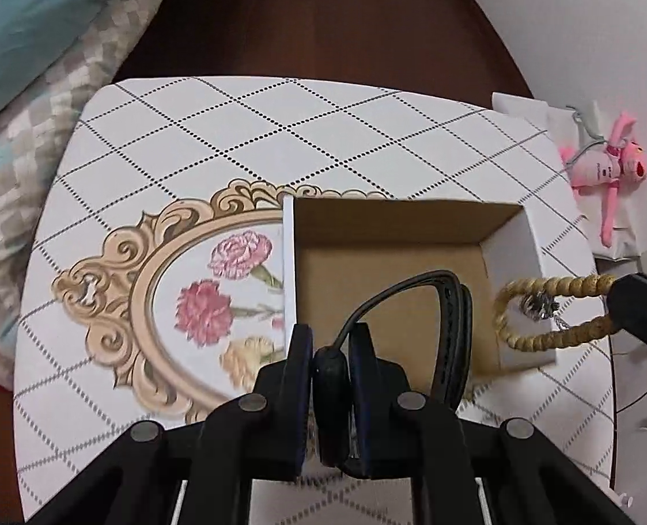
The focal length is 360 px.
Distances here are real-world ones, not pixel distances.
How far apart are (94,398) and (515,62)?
1428 millimetres

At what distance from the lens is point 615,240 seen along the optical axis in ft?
2.060

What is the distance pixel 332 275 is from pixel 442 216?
9.1 centimetres

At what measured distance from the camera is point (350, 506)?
20.7cm

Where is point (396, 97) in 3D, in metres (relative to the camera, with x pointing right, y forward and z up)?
(0.076, 0.337, 0.172)

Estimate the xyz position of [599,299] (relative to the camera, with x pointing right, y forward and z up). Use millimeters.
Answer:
(293, 292, -45)

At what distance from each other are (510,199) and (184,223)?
0.302 metres

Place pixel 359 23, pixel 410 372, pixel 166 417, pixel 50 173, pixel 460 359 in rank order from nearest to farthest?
1. pixel 460 359
2. pixel 166 417
3. pixel 410 372
4. pixel 50 173
5. pixel 359 23

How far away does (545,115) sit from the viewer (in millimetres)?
700

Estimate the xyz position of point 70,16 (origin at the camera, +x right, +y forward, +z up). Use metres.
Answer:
(-0.293, 0.250, 0.274)

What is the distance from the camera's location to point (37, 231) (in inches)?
9.31

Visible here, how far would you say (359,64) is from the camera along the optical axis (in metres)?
0.969

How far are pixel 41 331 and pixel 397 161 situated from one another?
0.341m

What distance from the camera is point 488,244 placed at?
10.90 inches

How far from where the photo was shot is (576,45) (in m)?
0.677

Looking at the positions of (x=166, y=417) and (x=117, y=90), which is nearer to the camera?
(x=166, y=417)

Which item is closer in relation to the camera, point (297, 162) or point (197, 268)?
point (197, 268)

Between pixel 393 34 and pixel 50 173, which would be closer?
pixel 50 173

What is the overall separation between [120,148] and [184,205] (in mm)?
95

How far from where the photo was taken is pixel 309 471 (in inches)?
8.39

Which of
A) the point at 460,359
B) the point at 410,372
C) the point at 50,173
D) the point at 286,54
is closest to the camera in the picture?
the point at 460,359

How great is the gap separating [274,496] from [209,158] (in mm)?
270

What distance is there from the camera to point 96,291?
23.1cm
